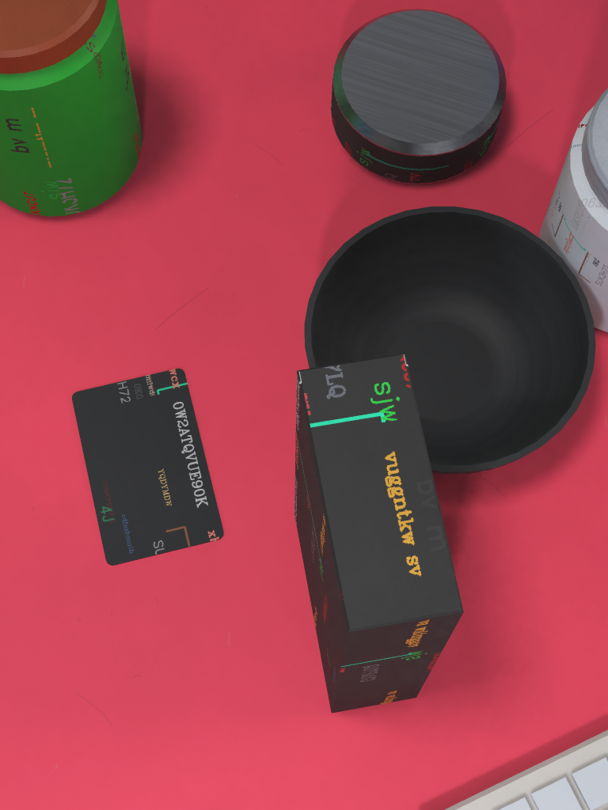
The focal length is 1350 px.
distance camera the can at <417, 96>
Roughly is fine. ~652 mm.
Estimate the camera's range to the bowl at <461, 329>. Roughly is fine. ~642 mm.
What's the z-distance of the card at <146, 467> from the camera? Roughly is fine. ~618 mm.
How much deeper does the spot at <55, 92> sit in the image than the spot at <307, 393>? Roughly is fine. ~118 mm.
